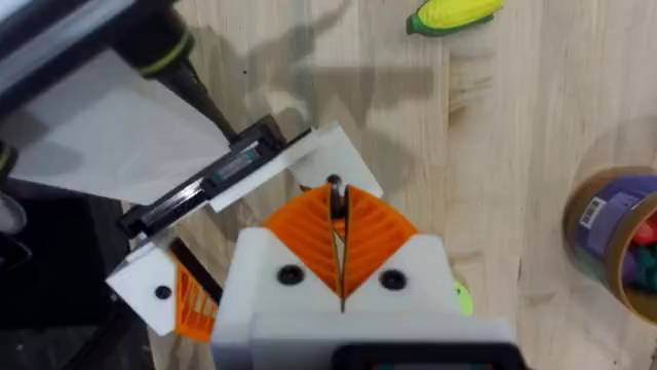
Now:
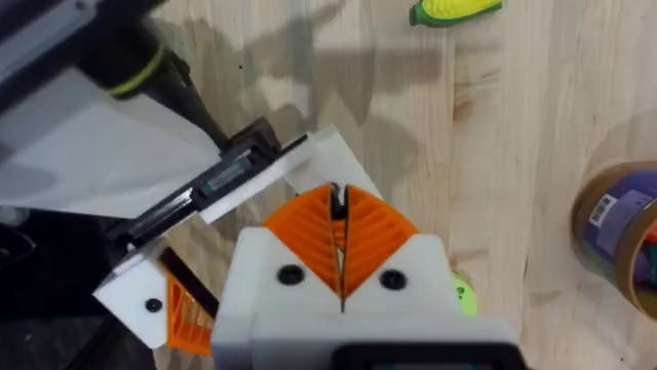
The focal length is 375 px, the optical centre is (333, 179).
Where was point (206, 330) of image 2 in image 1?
[212, 319]
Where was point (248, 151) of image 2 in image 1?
[256, 143]
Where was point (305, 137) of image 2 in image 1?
[310, 130]
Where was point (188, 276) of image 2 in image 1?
[196, 266]
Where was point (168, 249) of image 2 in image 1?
[177, 239]
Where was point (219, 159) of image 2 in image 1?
[228, 150]
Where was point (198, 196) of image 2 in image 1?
[208, 185]
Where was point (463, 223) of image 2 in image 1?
[458, 225]
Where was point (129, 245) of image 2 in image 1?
[141, 233]
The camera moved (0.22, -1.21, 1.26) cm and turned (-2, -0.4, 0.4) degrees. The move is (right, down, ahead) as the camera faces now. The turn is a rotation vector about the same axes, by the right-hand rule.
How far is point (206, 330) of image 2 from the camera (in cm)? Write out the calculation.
In image 1: (212, 319)
Lens distortion: small
With the camera's turn undone = (212, 319) rotated by (2, 0.4, -0.4) degrees = (217, 305)
Shift in y = 305 - 330 = -25 px
Pixels from centre = 305 - 179 = 126 px
Depth = (focal length × move down - pixels from centre × move ahead) / shift = (375 × (-1.21) - 126 × 1.26) / (-25) = (-453.75 - 158.76) / (-25) = -612.51 / (-25) = 24.5 cm
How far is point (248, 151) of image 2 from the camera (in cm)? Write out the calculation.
In image 1: (256, 143)
Lens distortion: small
With the camera's turn undone = (256, 143) rotated by (2, 0.4, -0.4) degrees = (258, 130)
Shift in y = 130 - 151 = -21 px
Pixels from centre = 130 - 179 = -49 px
Depth = (focal length × move down - pixels from centre × move ahead) / shift = (375 × (-1.21) - (-49) × 1.26) / (-21) = (-453.75 - (-61.74)) / (-21) = -392.01 / (-21) = 18.7 cm
